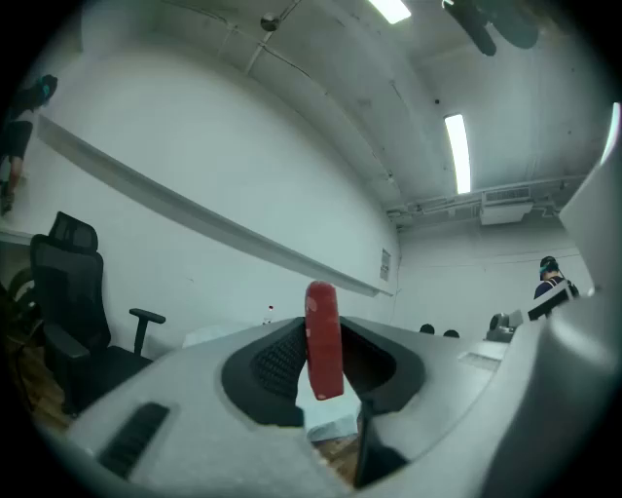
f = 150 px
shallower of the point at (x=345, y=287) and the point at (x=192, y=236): The point at (x=192, y=236)
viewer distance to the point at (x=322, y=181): 5.6 feet
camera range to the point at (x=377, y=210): 8.8 feet
